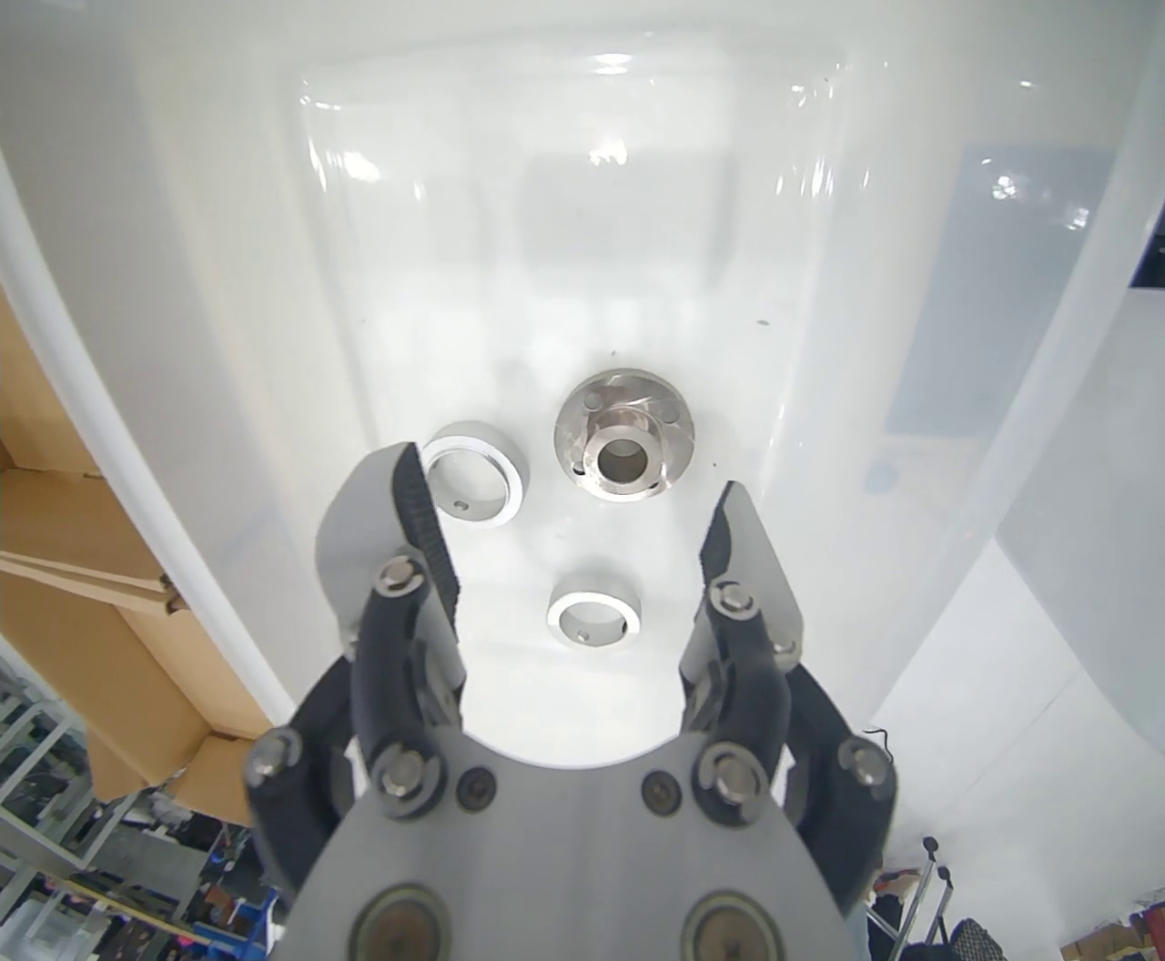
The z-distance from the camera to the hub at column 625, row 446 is 6.3 inches.
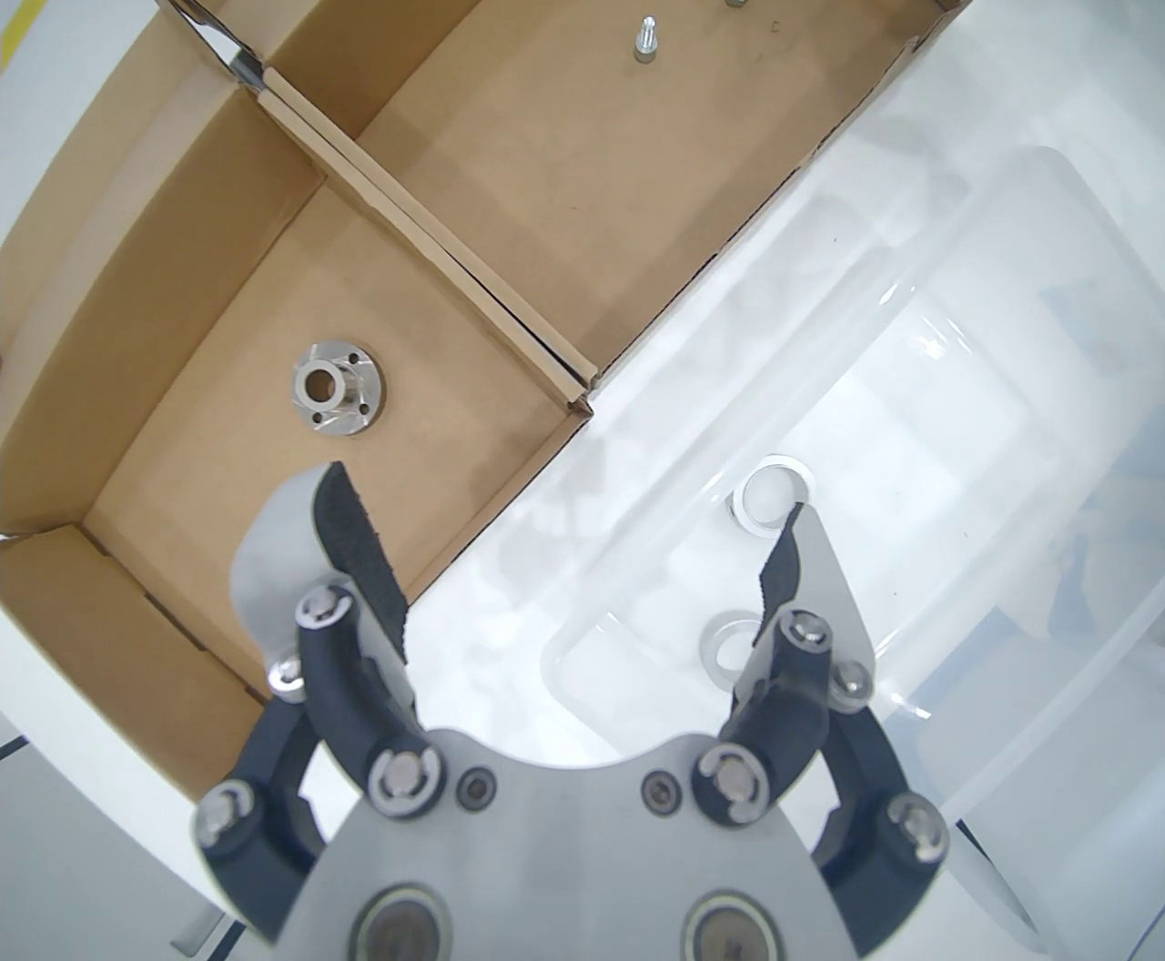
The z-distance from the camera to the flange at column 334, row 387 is 9.9 inches.
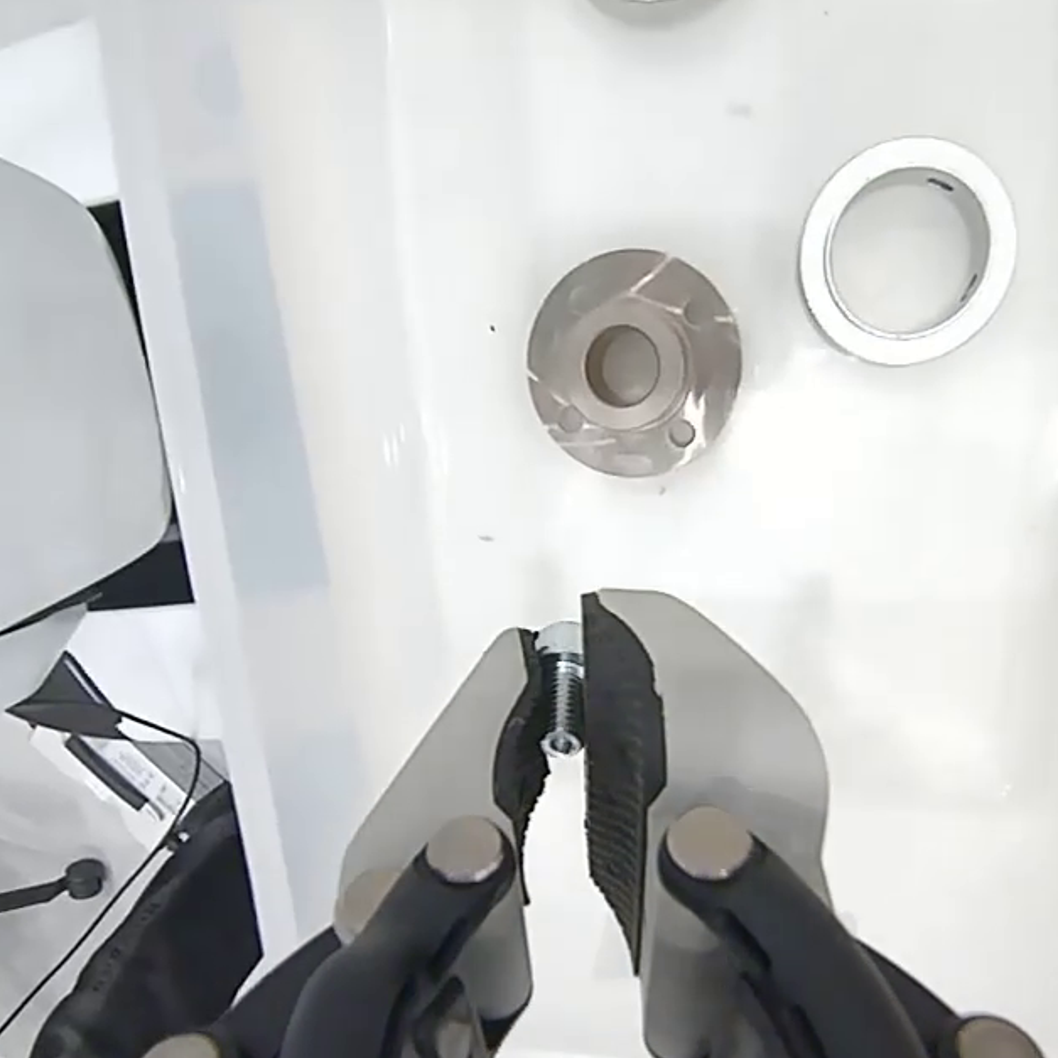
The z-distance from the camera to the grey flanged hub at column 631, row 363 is 7.6 inches.
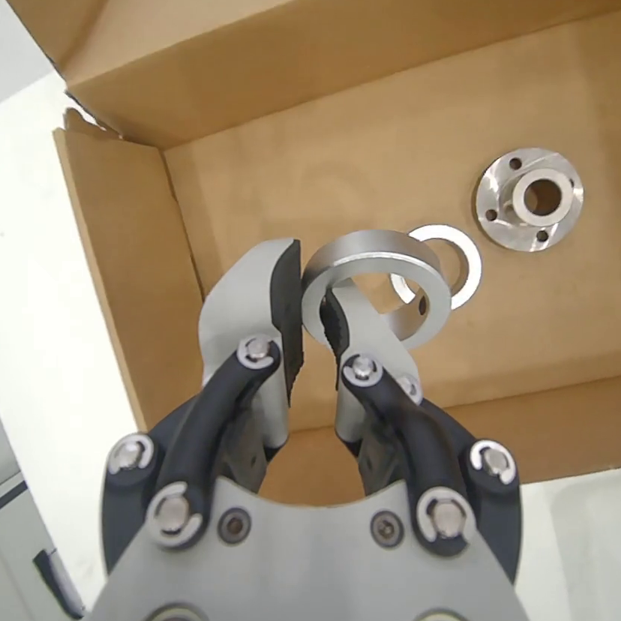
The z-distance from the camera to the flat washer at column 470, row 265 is 7.6 inches.
